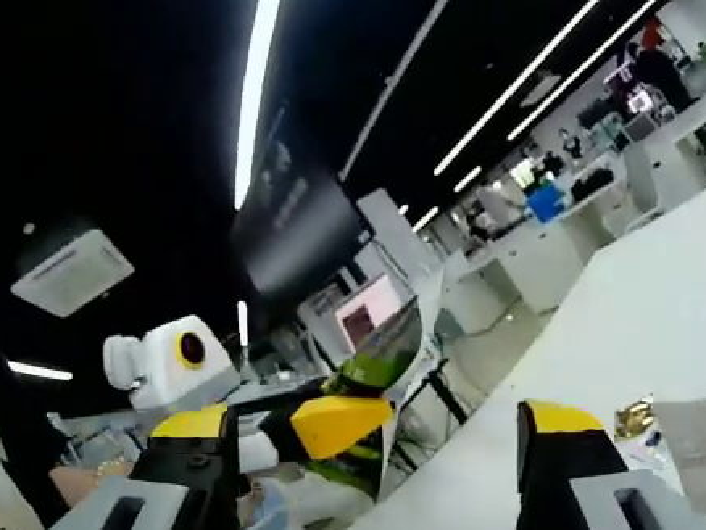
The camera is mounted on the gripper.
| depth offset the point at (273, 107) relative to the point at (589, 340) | 1.89 m |
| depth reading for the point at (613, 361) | 0.43 m |
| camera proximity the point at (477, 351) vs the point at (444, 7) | the point at (444, 7) |
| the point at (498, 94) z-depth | 4.23 m |
